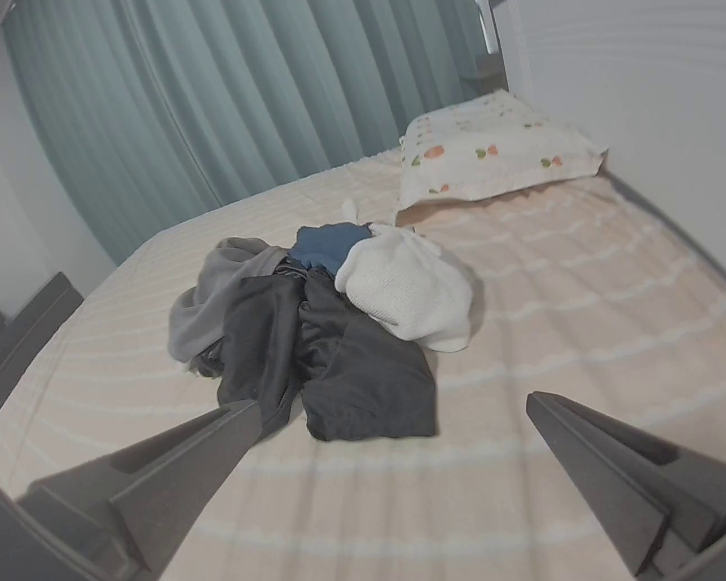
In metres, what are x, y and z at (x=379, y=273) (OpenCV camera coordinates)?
(0.019, -0.019, 0.321)

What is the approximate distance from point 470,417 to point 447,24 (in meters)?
1.507

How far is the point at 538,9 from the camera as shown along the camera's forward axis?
39.3 centimetres

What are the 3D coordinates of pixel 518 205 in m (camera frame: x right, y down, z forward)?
(0.287, -0.153, 0.479)

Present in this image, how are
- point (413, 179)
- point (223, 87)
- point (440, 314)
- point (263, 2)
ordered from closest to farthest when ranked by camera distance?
point (440, 314), point (413, 179), point (263, 2), point (223, 87)

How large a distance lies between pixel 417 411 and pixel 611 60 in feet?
1.839

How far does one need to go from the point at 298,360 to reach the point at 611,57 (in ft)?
2.071

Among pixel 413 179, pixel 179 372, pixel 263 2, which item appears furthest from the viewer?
pixel 263 2

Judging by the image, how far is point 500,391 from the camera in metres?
0.266

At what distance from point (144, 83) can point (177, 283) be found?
57.58 inches

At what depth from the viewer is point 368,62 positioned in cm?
110.0

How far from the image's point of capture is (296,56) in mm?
1111

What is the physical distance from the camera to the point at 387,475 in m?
0.248

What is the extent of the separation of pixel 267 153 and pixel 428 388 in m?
1.583

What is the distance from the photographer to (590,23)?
0.867 ft

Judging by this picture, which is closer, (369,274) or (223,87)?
(369,274)

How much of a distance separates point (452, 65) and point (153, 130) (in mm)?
1786

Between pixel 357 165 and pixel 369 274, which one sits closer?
pixel 369 274

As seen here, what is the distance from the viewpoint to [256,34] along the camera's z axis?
41.24 inches

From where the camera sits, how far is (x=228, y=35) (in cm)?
105.4

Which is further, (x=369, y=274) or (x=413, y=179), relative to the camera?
(x=413, y=179)

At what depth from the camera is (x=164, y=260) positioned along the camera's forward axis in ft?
3.424

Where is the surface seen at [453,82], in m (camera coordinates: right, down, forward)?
(0.427, -0.992, 1.145)
